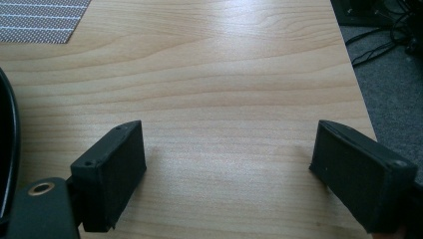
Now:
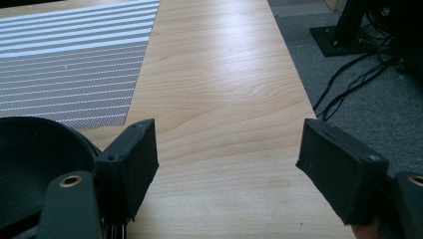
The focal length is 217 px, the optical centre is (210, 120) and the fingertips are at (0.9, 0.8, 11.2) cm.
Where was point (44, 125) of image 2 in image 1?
out of view
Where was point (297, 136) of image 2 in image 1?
[323, 92]
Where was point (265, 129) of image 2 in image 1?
[277, 77]
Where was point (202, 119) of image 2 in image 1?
[184, 51]
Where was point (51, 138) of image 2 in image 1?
out of view
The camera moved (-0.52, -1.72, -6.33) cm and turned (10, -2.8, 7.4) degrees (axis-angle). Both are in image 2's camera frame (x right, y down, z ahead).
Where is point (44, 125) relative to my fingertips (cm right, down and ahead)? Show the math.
Same point in image 1: out of view, so can't triangulate
Depth ≈ 16.7 cm
Right of the camera ≈ -12.9 cm
Down from the camera ≈ 0.5 cm
From the fingertips = (right, down, depth) − fingertips = (-12.9, 0.5, 16.7) − (0.9, 0.8, 11.2) = (-13.8, -0.3, 5.5) cm
Between the fingers? no
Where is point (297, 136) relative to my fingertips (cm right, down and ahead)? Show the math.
Same point in image 1: (323, 92)
Lens distortion: small
Corrected for the turn = (323, 92) rotated by (-10, 2.8, -7.4) degrees = (333, 115)
Shift in x = 333 − 297 = 36 px
Pixels from centre = 333 − 210 = 123 px
Depth = (focal length × move right − pixels from centre × move ahead) / shift = (217 × (-0.52) − 123 × (-6.33)) / 36 = (-112.84 − (-778.59)) / 36 = 665.75 / 36 = 18.5 cm
Right of the camera = (x − centre x) × depth / focal length = (297 − 210) × 18.5 / 217 = 7.4 cm
Down from the camera = (y − centre y) × depth / focal length = (136 − 120) × 18.5 / 217 = 1.4 cm
From the fingertips = (right, down, depth) − fingertips = (7.4, 1.4, 18.5) − (0.9, 0.8, 11.2) = (6.5, 0.6, 7.3) cm
Between the fingers? no
